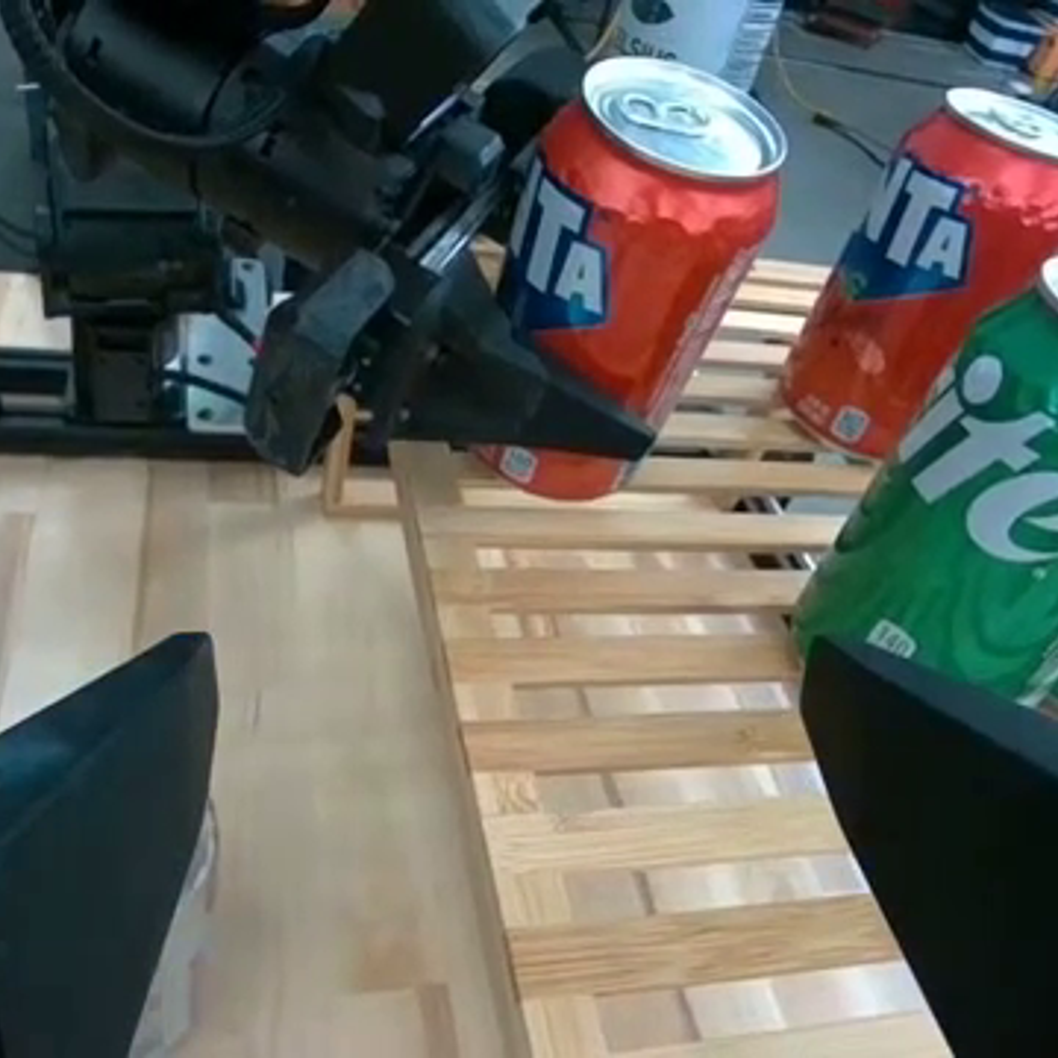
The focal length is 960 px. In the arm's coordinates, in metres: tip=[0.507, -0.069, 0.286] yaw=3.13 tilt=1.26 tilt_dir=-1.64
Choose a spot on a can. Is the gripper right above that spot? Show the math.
Can: at (615, 268)
Where the gripper would land: below the image
Gap right in the image ≈ 0.034 m
Gap up in the image ≈ 0.153 m
Image right, in the arm's axes = (cos(yaw), sin(yaw)) = (cos(3.13), sin(3.13)) = (-1.000, 0.012)
Image up, in the arm's axes = (-sin(yaw), cos(yaw)) = (-0.012, -1.000)
Move = gap right · image right + gap up · image up = 0.034 · (-1.000, 0.012) + 0.153 · (-0.012, -1.000) = (-0.036, -0.153) m
Goal = tip + move = (0.507, -0.069) + (-0.036, -0.153) = (0.471, -0.222) m
Length of the move = √((-0.036)² + (-0.153)²) = 0.157 m
Lined up (within 0.02 m)? 0.157 ≥ 0.02, so no
